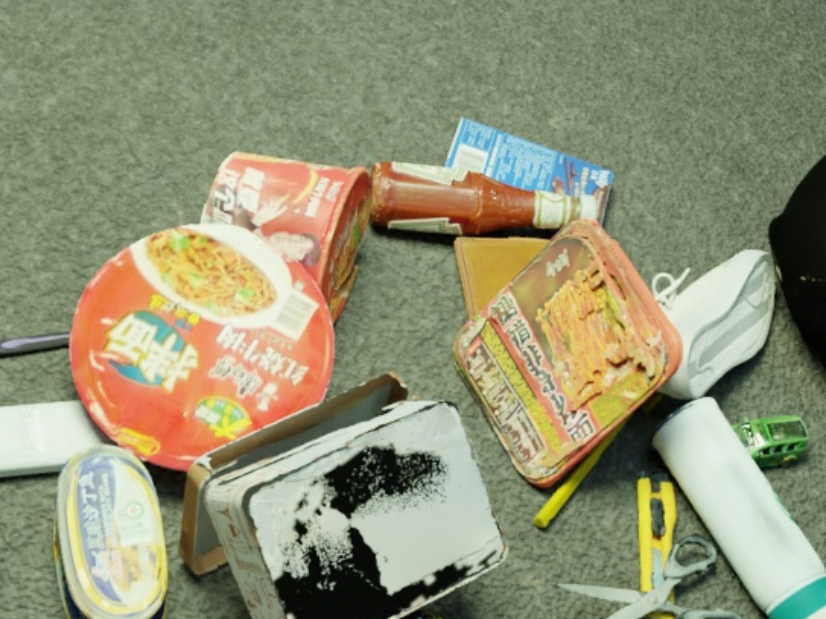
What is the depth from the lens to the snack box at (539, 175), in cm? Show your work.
Edges: (452, 139), (610, 197)
Real size across the line of sight ≈ 16.1 cm
Apparent size = sqrt((610 - 452)^2 + (197 - 139)^2) = 168 px
Focal length ≈ 1400 px
Depth = focal length * real size / apparent size = 1400 * 16.1 / 168 = 134.2 cm
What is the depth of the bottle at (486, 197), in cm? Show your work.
Edges: (370, 193), (600, 217)
Real size across the line of sight ≈ 21.0 cm
Apparent size = sqrt((600 - 370)^2 + (217 - 193)^2) = 231 px
Depth = focal length * real size / apparent size = 1400 * 21.0 / 231 = 127.3 cm
